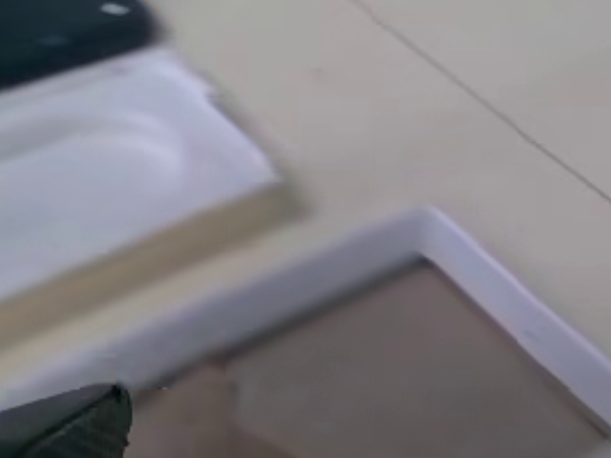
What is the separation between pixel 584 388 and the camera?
0.729 feet

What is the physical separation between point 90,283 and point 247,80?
0.371ft

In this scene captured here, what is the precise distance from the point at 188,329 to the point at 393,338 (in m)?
0.055

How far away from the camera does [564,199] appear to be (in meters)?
0.285

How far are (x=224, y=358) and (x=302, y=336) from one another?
0.071 feet

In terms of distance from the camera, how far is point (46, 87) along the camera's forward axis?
31.6 cm

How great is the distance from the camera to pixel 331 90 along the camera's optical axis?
0.333m

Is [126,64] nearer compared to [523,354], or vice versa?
[523,354]

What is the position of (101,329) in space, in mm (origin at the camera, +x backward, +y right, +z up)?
(-249, -56, -28)

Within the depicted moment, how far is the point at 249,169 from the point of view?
0.290 meters

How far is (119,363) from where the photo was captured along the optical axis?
0.232 metres

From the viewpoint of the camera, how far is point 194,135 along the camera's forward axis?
30.3cm

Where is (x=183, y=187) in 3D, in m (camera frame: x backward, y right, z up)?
(-0.287, -0.037, 0.012)

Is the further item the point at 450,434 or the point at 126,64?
the point at 126,64

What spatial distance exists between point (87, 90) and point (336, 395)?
0.149 meters

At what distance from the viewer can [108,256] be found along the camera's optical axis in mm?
263

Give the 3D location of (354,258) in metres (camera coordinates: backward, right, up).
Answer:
(-0.254, 0.014, -0.009)

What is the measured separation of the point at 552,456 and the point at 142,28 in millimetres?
220

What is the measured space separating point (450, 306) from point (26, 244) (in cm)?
12.5

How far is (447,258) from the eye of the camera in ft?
0.849
